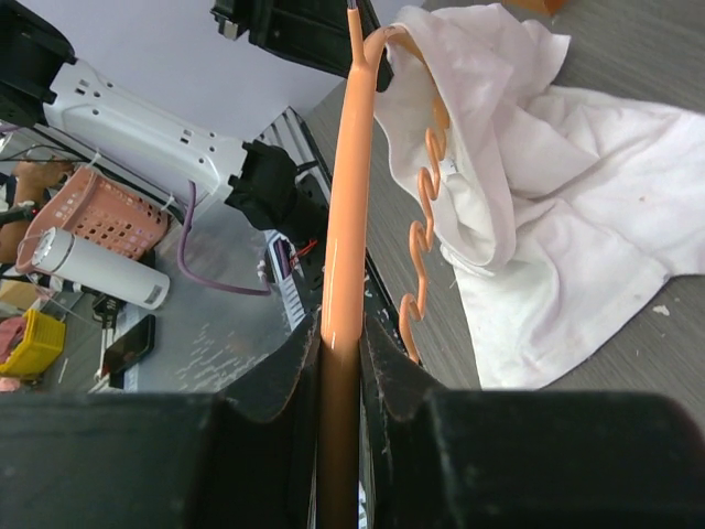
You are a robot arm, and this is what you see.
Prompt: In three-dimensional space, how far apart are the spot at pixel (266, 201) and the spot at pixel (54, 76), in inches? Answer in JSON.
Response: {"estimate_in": 9.2}

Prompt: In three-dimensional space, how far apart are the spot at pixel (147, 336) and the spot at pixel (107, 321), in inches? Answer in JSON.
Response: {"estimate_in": 7.6}

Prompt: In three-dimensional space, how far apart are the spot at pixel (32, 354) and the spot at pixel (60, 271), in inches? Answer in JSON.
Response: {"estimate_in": 121.5}

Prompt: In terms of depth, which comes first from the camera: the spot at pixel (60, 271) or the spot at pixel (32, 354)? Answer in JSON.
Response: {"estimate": "spot at pixel (60, 271)"}

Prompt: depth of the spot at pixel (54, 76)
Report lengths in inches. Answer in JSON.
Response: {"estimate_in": 16.3}

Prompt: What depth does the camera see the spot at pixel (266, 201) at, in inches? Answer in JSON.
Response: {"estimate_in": 19.6}

